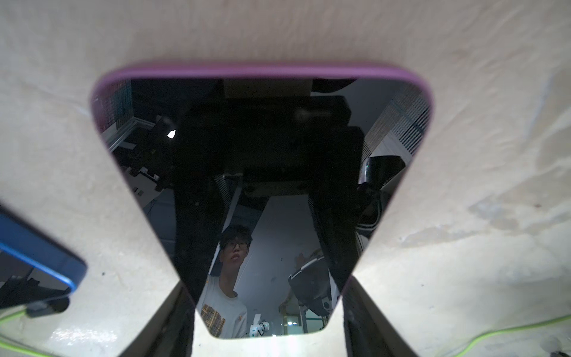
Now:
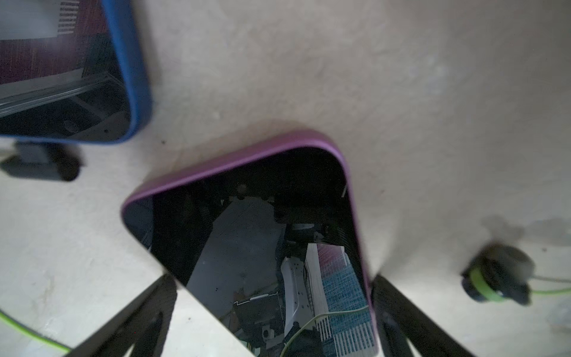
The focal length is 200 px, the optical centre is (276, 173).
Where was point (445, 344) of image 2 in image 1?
on the gripper
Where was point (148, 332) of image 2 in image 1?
on the gripper
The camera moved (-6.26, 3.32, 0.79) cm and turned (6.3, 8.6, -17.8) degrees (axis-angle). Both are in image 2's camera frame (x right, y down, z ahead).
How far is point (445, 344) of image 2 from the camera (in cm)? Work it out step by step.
Match in image 1: it moves with the camera, so can't triangulate
Depth: about 6.0 cm
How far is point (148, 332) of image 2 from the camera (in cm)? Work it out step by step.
Match in image 1: it moves with the camera, so can't triangulate
Depth: about 8.1 cm
